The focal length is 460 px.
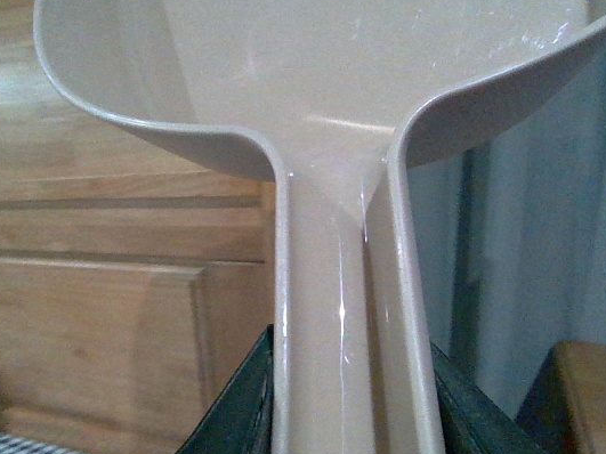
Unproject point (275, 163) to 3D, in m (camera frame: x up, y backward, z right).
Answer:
(0.014, -0.101, -0.006)

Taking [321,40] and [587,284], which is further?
[587,284]

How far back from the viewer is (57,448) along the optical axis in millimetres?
613

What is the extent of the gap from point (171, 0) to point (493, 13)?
14.4cm

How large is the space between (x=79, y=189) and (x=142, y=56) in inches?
15.26

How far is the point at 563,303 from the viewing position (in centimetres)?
76.3

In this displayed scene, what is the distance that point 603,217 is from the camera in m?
0.726

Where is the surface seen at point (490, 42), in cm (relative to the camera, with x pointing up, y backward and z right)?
(7.1, -17.7, 7.2)

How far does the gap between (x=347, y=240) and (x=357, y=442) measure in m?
0.044

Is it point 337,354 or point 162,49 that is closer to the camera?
point 337,354

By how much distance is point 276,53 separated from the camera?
0.660ft

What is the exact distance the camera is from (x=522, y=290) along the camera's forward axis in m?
0.774

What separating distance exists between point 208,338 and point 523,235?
1.797 feet

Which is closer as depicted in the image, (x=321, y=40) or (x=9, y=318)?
(x=321, y=40)

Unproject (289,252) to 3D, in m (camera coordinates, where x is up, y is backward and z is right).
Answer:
(-0.005, -0.091, -0.003)

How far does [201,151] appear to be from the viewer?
0.393 feet

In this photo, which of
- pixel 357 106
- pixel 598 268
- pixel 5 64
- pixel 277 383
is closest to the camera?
pixel 277 383

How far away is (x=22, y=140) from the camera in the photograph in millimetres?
551

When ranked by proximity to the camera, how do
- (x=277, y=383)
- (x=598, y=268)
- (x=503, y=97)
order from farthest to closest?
1. (x=598, y=268)
2. (x=503, y=97)
3. (x=277, y=383)

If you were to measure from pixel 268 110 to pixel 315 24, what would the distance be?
0.142 feet

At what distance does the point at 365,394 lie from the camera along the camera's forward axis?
0.089m

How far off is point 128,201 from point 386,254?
48.8cm

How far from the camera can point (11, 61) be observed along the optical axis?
53.0cm
